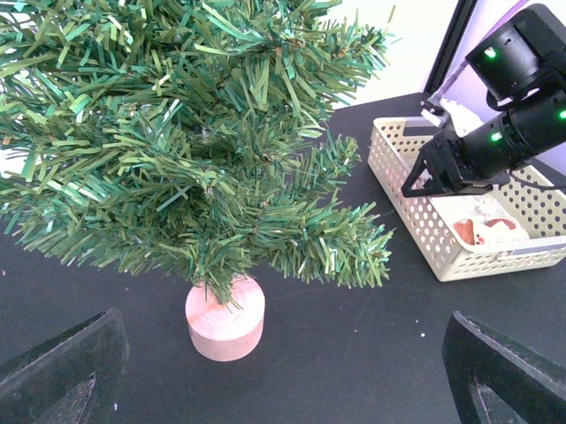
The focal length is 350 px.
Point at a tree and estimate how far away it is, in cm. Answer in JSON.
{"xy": [160, 118], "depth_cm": 16.3}
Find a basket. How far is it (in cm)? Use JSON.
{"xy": [455, 260], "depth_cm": 42.1}
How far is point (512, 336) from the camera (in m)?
0.411
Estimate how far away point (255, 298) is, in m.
0.358
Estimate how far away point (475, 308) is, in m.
0.434
